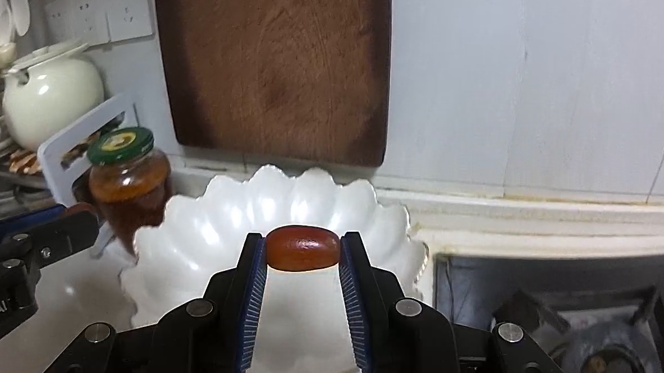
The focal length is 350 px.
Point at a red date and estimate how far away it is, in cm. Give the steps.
Position in the image: (302, 247)
Edge pixels: (303, 225), (303, 271)
Apparent size = 271 - 225 = 46 px
Real size ≈ 1.7 cm
Distance = focal length · real size / apparent size = 350 · 1.7 / 46 = 12.9 cm
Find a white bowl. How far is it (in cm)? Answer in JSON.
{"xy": [197, 240], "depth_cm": 37.6}
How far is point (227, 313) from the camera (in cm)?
7.7
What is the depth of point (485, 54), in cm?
31.0
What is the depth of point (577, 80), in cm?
28.4
